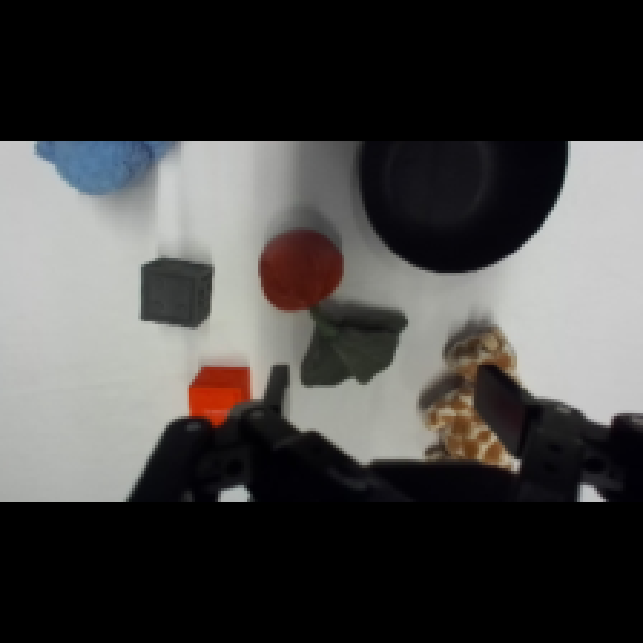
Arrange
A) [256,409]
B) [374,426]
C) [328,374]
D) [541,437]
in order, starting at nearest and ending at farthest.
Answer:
[541,437]
[256,409]
[328,374]
[374,426]

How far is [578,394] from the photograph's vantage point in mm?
420

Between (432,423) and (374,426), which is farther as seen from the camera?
(374,426)

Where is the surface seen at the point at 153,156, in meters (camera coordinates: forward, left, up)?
(0.317, 0.155, 0.155)

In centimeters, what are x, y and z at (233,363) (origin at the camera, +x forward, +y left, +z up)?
(40.1, 10.3, -4.3)

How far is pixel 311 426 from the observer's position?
1.397 feet

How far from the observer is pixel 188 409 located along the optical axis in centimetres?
41.6

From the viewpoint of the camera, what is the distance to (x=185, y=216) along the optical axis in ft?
1.167

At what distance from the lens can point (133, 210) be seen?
353 millimetres

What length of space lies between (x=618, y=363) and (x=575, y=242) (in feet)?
0.525

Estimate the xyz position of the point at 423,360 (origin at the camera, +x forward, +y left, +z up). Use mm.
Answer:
(404, -117, -40)

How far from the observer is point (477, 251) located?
33.3cm

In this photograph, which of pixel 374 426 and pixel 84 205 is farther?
pixel 374 426

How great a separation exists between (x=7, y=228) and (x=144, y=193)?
14.8 cm

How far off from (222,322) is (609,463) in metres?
0.350

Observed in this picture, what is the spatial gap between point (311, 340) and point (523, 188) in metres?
0.256

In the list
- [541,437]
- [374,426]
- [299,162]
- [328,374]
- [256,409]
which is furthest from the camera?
[374,426]

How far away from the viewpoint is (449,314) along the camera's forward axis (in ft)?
1.276

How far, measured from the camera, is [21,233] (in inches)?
14.04

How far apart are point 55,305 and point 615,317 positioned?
62.3cm

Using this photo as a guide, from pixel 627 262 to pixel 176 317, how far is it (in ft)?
1.568

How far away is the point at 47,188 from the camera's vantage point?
0.345 meters
